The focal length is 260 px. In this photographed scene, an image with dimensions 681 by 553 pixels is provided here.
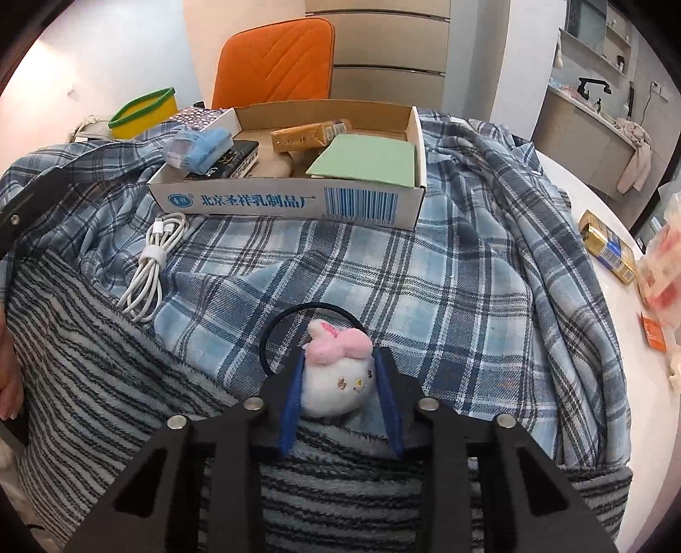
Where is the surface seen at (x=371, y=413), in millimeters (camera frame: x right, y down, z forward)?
(16, 63, 119)

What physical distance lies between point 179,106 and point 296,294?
3520 mm

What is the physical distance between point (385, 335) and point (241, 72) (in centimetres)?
65.0

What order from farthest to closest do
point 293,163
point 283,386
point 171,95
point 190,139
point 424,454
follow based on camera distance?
point 171,95 → point 293,163 → point 190,139 → point 283,386 → point 424,454

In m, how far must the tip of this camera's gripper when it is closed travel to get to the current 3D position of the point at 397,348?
0.033

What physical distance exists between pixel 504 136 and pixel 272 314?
388 mm

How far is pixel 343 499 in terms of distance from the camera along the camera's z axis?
0.068 metres

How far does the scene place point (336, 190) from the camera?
0.546 feet

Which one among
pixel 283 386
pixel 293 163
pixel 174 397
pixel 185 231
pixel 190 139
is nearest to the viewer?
pixel 283 386

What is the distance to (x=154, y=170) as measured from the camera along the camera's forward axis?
0.245 meters

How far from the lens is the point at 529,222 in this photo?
17.0cm

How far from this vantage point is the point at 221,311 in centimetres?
14.4

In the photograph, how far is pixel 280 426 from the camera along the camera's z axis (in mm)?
70

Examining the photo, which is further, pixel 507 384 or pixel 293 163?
pixel 293 163

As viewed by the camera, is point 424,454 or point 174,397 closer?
point 424,454

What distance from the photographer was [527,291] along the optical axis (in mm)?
142

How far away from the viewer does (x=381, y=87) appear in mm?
793

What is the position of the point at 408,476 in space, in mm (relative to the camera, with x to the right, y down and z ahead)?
(25, 69, 75)

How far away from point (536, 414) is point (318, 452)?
121mm

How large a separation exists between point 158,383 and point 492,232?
250 mm

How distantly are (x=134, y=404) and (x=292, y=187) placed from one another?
0.554 feet

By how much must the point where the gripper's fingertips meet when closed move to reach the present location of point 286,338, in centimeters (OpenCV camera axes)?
(-3.2, -0.7, 1.6)

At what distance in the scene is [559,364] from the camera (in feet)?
0.367

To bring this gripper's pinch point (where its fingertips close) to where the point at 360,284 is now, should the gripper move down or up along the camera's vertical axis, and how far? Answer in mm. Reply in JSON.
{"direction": "up", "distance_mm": 38}

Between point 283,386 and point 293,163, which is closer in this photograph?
point 283,386

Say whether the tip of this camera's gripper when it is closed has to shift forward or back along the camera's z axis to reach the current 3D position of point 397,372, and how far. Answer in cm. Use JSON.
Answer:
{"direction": "back", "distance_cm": 3.0}

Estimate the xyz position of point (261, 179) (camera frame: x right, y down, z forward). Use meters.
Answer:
(-0.055, -0.075, 0.166)
